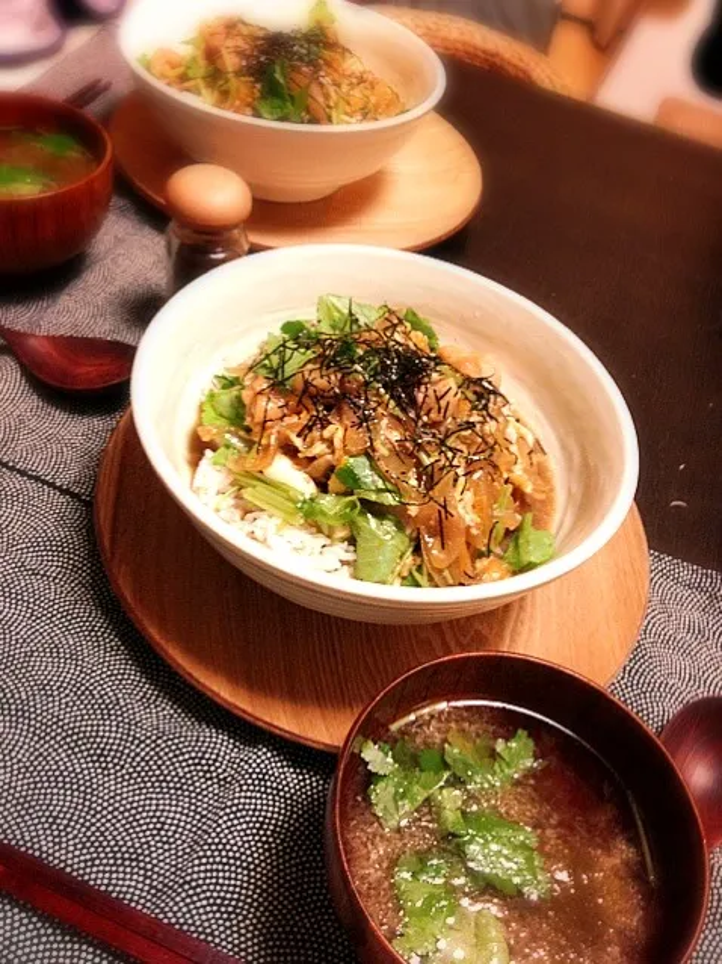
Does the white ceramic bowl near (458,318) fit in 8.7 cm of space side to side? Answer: no
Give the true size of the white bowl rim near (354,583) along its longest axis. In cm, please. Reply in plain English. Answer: My estimate is 17.7 cm.
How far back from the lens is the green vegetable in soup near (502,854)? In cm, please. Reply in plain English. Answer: That's 44.3 cm.
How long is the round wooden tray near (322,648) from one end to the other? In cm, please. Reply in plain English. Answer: It's 19.4 cm long.
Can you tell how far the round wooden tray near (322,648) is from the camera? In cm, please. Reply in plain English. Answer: It's 50.6 cm away.
